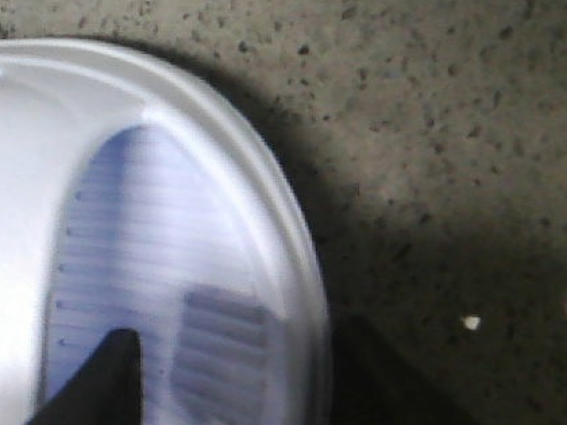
the point at (197,73) distance from viewpoint (millimetres): 150
depth reading for the point at (339,383) (millimetres): 109
the point at (120,286) depth from viewpoint (millimetres): 130
camera range to the point at (478,101) (millimetres): 133
the point at (442,51) camera range (millimetres): 135
